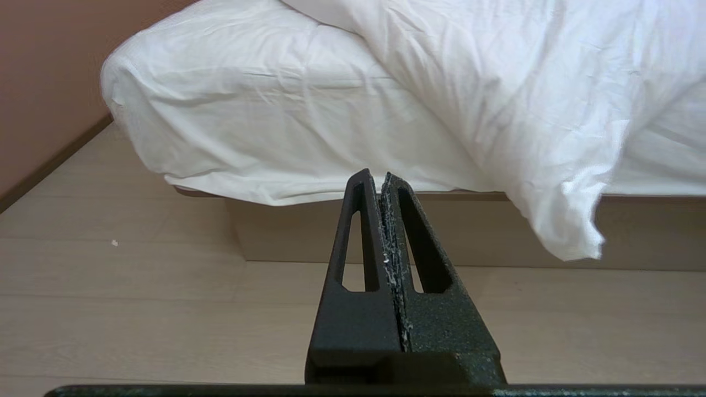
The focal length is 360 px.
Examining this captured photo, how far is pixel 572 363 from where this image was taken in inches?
29.37

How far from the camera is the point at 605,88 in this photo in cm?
46.2

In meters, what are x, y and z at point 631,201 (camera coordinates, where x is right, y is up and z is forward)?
(0.534, -0.004, 0.679)

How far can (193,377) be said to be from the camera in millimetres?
729

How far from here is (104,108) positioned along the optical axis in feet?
5.22

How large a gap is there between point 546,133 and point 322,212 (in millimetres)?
512

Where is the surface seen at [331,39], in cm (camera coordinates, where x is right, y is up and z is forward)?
(-3.9, 28.3, 63.3)

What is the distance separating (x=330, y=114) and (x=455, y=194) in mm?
280

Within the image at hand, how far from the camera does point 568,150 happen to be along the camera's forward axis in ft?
1.45

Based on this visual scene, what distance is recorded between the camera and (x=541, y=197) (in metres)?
0.45

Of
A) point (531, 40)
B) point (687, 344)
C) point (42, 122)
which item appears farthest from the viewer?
point (42, 122)

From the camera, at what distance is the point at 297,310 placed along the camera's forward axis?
85.0 centimetres

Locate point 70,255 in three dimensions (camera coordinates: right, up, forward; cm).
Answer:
(-79.9, -15.9, 100.9)

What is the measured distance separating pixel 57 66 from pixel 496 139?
1.63 meters

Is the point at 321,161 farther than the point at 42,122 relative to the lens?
No

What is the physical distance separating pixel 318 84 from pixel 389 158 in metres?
0.18

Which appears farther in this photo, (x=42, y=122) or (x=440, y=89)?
(x=42, y=122)

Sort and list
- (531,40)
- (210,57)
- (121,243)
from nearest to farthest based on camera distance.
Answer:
1. (531,40)
2. (210,57)
3. (121,243)

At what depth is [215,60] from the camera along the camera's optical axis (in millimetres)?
619

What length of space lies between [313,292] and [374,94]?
1.681ft

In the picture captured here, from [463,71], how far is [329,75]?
0.22 meters

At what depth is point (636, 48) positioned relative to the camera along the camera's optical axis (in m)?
0.48

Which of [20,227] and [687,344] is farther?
[20,227]
